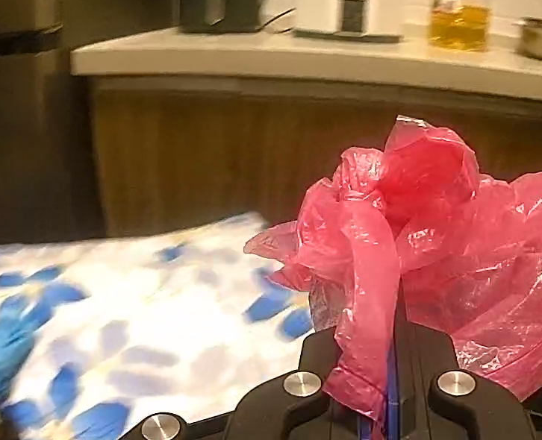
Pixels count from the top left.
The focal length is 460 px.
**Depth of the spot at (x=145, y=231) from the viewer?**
100.1 centimeters

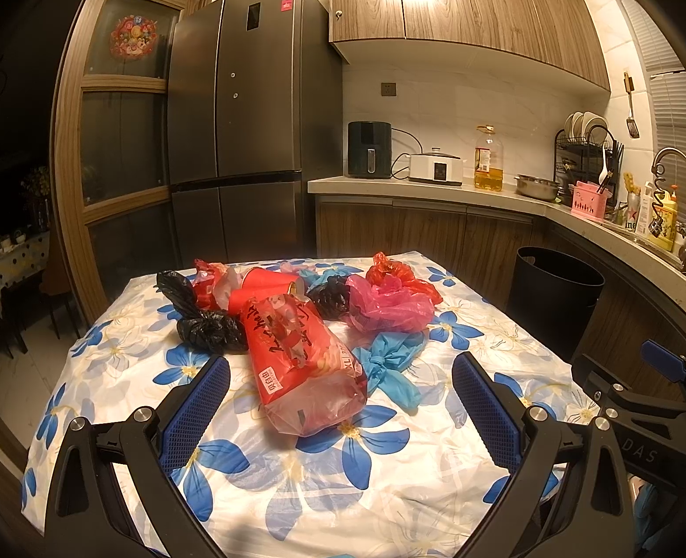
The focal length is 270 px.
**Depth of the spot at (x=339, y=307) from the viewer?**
38.4 centimeters

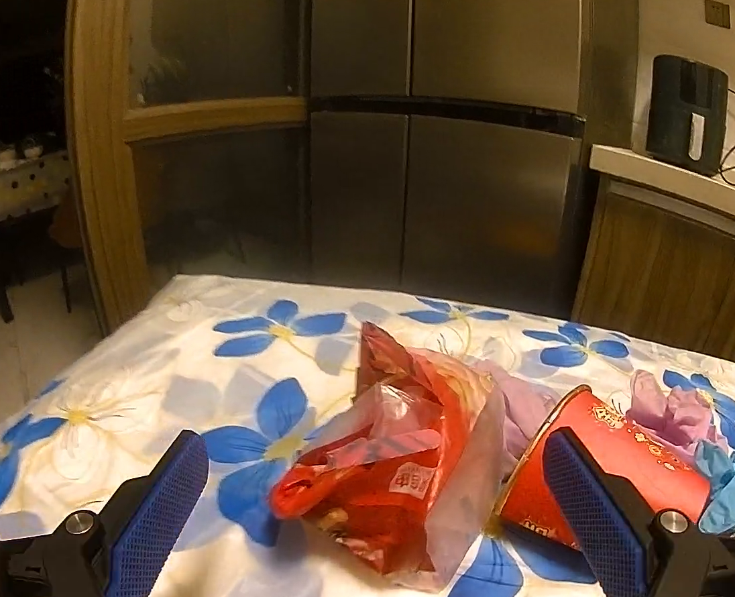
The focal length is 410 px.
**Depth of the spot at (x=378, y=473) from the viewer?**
13.1 centimeters

